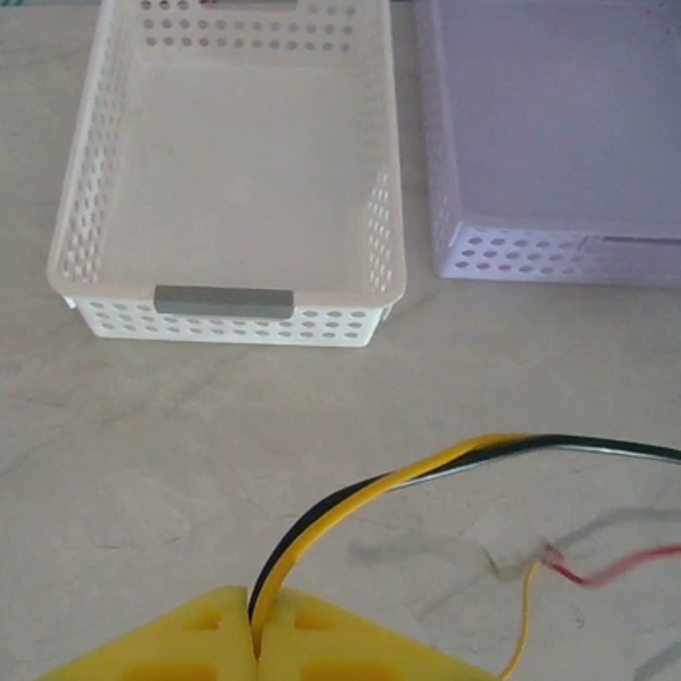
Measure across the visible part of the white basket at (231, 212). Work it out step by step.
Physical size ≈ 20.8 cm
Edges: (69, 169), (399, 169)
Size in pixels = 399 - 69 = 330 px
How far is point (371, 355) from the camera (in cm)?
44.1
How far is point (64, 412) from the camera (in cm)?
42.4
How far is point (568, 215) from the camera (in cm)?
48.4
